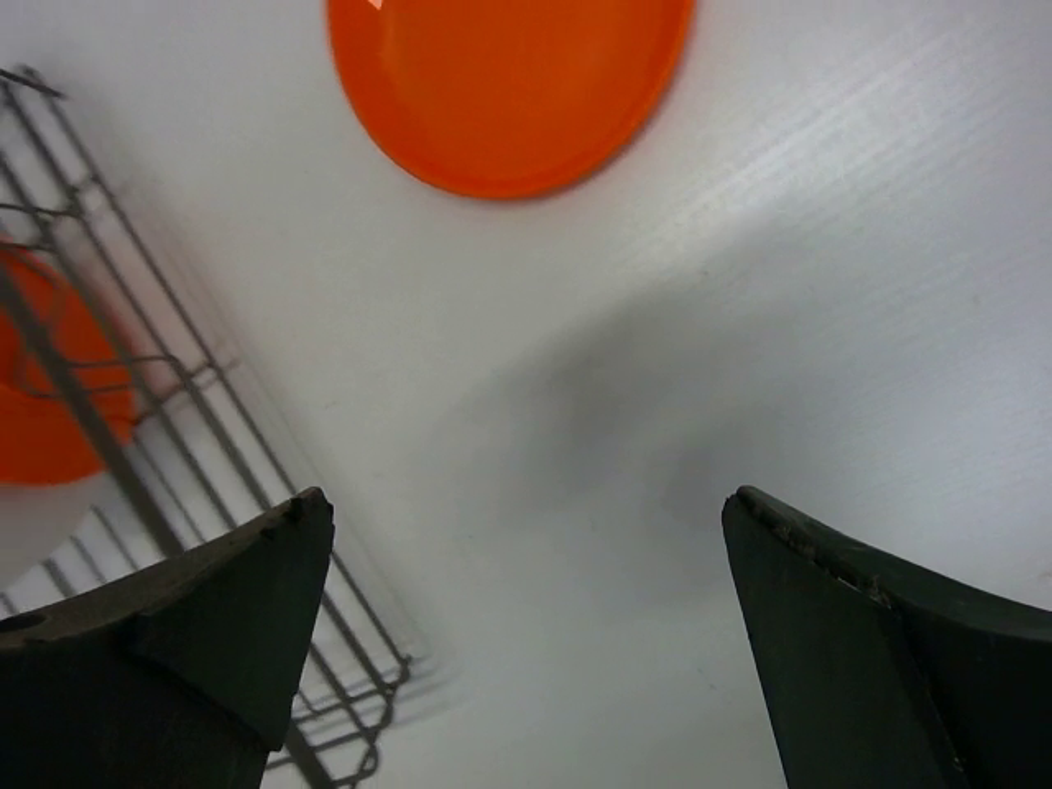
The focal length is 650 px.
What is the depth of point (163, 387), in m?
0.353
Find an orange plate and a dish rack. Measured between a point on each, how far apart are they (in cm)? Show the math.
Orange plate: at (495, 97), depth ≈ 25.2 cm
Dish rack: at (199, 467), depth ≈ 36.2 cm
Difference in the image plane ≈ 23.3 cm
Depth difference = 36.2 - 25.2 = 11.0 cm
Straight-line distance = √(difference in the image plane² + depth difference²) = √(23.3² + 11.0²) = 25.8 cm
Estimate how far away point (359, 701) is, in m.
0.369
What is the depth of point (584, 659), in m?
0.315
